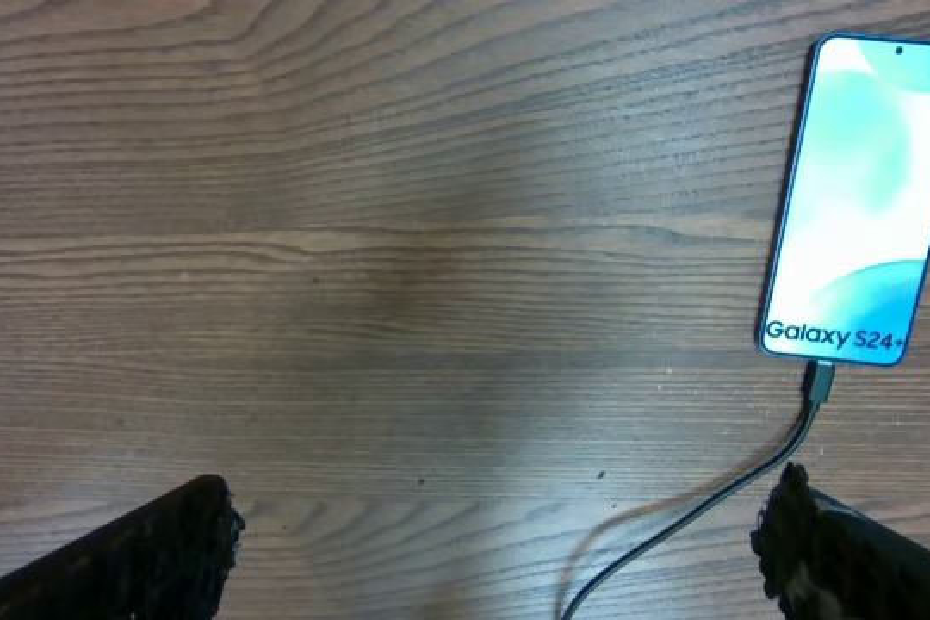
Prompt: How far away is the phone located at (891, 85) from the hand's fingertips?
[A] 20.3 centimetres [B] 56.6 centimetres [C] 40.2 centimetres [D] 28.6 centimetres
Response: [D]

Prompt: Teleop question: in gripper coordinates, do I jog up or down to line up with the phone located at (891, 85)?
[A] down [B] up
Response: [B]

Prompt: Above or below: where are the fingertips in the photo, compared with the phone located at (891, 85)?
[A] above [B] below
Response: [B]

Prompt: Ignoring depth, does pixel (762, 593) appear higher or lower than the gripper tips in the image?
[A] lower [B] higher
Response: [A]

